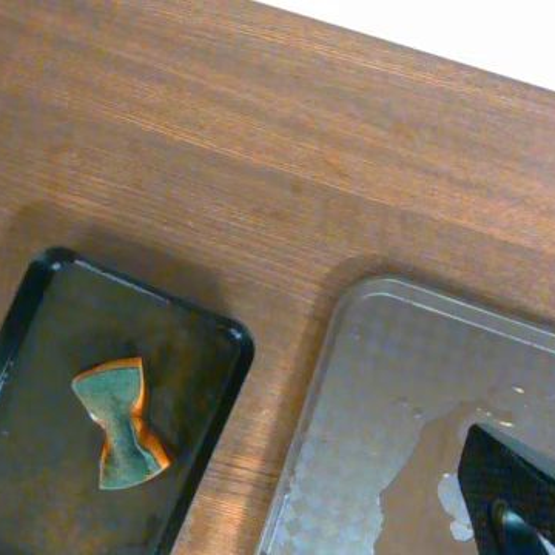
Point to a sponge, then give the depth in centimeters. (121, 444), 39 centimetres
